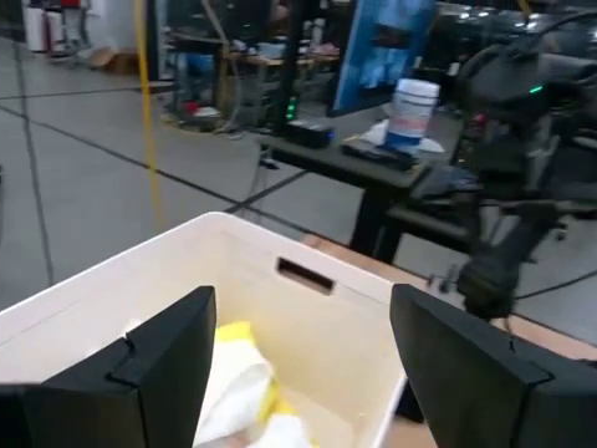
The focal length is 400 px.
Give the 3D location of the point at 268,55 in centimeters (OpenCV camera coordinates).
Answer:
(-35.7, -191.7, 457.8)

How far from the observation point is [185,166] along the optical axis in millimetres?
3494

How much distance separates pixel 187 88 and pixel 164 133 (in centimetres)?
77.9

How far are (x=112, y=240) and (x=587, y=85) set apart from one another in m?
2.331

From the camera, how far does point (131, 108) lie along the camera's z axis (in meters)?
4.731

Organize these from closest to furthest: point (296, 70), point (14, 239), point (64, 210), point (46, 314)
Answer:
point (46, 314), point (296, 70), point (14, 239), point (64, 210)

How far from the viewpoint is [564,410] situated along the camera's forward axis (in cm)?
5.5

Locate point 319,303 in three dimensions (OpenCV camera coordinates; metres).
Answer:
(0.024, 0.098, 0.504)

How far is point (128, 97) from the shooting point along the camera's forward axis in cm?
501.6

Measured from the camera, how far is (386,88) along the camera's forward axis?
4.069 ft

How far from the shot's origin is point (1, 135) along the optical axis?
10.992 ft

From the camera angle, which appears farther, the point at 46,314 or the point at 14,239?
the point at 14,239

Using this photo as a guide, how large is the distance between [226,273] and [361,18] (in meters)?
0.719

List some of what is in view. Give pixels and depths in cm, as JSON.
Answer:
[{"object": "yellow cloth", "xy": [240, 372], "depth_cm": 38.3}]

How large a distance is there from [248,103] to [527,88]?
4613 mm

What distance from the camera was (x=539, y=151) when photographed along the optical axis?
1.503 feet

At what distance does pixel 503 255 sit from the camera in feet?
1.626

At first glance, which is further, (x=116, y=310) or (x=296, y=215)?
(x=296, y=215)
